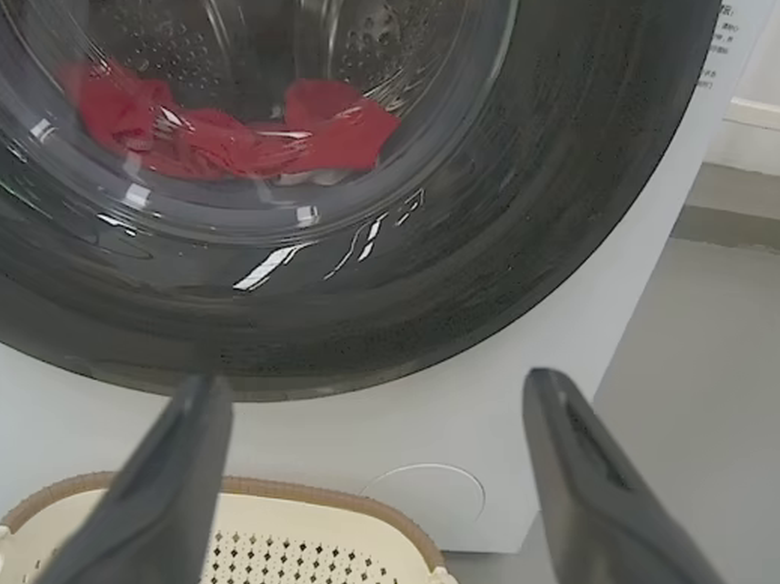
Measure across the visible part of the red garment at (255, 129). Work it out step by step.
Real size ≈ 20.8 cm
Opposite edges: (79, 116), (385, 140)
Apparent size = √((385 - 79)² + (140 - 116)²) = 307 px
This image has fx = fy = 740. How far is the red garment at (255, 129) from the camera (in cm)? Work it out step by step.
Distance from the camera = focal length × real size / apparent size = 740 × 20.8 / 307 = 50.1 cm
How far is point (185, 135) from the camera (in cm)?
51.9
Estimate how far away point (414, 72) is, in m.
0.47
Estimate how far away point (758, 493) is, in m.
0.89
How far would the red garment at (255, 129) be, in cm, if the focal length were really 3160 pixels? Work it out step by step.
Distance from the camera = focal length × real size / apparent size = 3160 × 20.8 / 307 = 214.1 cm
